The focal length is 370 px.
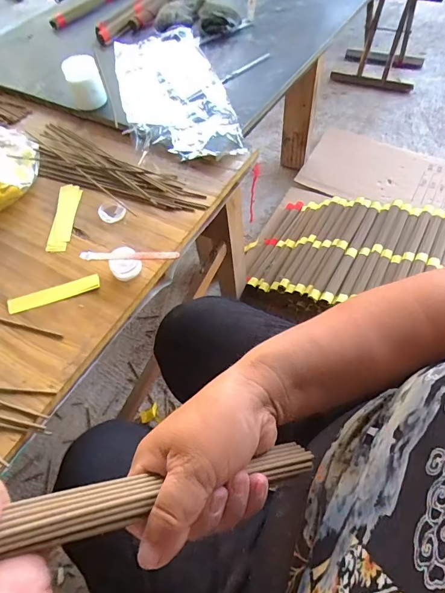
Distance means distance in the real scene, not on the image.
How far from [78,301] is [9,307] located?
8.5 centimetres

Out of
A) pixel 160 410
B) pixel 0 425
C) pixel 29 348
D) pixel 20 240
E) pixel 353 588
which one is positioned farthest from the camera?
pixel 160 410

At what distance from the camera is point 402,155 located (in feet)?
3.793

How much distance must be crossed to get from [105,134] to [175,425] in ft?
1.907

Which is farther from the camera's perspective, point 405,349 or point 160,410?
point 160,410

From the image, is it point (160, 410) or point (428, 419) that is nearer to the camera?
point (428, 419)

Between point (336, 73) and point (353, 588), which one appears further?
point (336, 73)

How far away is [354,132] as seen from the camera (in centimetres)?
123.4

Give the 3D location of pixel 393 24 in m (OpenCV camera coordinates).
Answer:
(0.822, -1.309, 1.784)

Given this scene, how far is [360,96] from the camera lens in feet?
4.514

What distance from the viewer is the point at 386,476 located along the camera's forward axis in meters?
0.194

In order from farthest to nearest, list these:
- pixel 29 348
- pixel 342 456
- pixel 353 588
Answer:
pixel 29 348
pixel 342 456
pixel 353 588

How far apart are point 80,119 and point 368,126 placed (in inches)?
40.16

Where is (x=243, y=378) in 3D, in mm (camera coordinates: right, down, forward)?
(13, 52, 233)

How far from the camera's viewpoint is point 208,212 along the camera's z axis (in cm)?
52.4

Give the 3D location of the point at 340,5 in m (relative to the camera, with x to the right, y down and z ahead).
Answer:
(0.268, -0.659, 0.840)

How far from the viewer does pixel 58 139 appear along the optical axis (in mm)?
641

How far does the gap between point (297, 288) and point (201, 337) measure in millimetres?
383

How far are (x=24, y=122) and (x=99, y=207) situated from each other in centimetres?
30.4

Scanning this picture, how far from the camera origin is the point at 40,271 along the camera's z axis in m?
0.487

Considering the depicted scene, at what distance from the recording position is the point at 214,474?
0.655ft

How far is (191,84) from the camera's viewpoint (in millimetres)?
652

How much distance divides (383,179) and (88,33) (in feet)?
2.822
